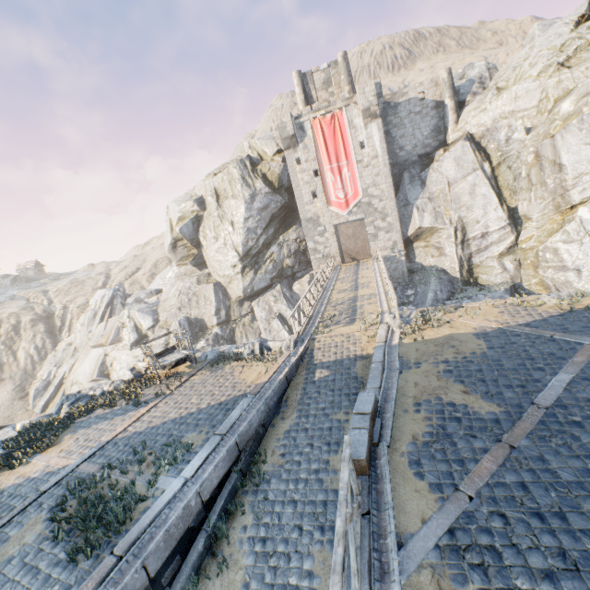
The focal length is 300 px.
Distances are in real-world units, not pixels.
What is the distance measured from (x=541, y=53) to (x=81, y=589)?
3661cm

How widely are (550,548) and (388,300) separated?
11.7 meters

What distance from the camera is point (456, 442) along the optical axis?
19.1 ft

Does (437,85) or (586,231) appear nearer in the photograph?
(586,231)

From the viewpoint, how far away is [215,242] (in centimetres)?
3306

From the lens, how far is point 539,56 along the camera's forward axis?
22.4 metres

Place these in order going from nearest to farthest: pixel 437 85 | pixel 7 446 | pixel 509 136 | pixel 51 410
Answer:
pixel 7 446
pixel 509 136
pixel 437 85
pixel 51 410

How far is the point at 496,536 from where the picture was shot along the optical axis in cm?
413

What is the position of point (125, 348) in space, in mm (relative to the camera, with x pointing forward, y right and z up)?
(34469, -19766, -6301)

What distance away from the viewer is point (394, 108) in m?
27.8

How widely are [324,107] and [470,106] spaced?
12802 millimetres

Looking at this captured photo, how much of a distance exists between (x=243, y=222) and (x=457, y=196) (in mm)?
19973

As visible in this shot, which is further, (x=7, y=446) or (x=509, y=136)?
(x=509, y=136)

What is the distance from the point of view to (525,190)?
22281mm

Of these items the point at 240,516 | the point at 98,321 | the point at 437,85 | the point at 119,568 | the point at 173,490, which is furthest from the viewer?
the point at 98,321

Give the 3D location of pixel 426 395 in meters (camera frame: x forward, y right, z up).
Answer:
(7.42, 3.31, -2.52)

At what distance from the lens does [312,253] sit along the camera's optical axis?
99.0 ft

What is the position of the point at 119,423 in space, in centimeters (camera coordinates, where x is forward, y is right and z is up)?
(1001, -596, -436)

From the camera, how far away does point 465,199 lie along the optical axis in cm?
2500

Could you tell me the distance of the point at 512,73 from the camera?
2372cm

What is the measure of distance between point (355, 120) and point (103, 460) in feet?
95.0

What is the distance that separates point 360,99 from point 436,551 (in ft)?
96.7
